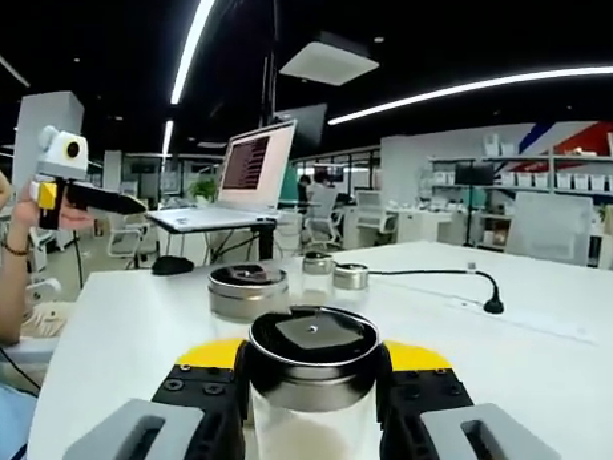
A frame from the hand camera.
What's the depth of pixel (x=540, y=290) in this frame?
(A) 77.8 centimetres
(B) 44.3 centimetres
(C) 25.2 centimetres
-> (B) 44.3 centimetres
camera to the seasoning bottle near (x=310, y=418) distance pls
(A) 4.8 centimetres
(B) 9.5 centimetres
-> (B) 9.5 centimetres
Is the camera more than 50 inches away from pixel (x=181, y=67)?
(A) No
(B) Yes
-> (B) Yes
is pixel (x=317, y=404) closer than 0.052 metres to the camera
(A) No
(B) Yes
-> (A) No
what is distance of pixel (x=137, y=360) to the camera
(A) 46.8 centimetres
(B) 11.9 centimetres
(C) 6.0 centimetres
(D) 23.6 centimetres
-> (D) 23.6 centimetres
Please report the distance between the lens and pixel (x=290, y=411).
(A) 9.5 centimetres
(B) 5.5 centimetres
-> (A) 9.5 centimetres
